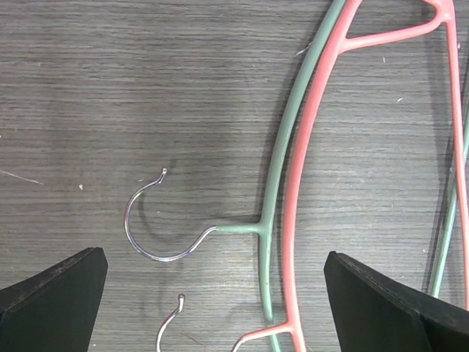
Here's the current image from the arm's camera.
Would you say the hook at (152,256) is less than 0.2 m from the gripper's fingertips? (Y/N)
Y

